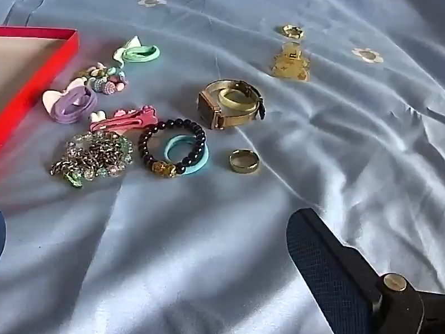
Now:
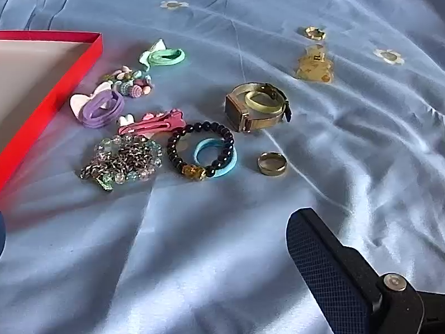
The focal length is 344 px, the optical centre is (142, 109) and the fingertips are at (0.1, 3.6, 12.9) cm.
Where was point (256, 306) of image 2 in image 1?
[225, 305]
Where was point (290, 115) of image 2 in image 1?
[264, 113]
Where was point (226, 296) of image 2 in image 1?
[194, 294]
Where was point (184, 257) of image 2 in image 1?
[152, 254]
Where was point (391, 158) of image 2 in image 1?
[366, 157]
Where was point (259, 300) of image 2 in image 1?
[228, 299]
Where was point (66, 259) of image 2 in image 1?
[35, 255]
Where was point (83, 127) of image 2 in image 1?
[55, 123]
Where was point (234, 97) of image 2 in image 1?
[207, 94]
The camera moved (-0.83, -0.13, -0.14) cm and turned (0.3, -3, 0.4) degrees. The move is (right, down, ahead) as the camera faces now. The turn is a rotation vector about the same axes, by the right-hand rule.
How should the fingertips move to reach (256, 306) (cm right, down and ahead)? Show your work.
In image 1: (225, 305)
Lens distortion: too large to triangulate
Depth by eye ≈ 14.6 cm
Right of the camera ≈ 5.7 cm
Down from the camera ≈ 9.9 cm
Offset = (right, down, depth) - fingertips = (5.7, 9.9, 14.6) - (0.1, 3.6, 12.9) = (5.6, 6.3, 1.7) cm
Between the fingers? no
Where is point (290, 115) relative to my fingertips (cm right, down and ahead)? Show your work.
In image 1: (264, 113)
Lens distortion: too large to triangulate
Depth by eye ≈ 27.3 cm
Right of the camera ≈ 12.5 cm
Down from the camera ≈ 0.5 cm
Offset = (right, down, depth) - fingertips = (12.5, 0.5, 27.3) - (0.1, 3.6, 12.9) = (12.4, -3.1, 14.4) cm
Between the fingers? no
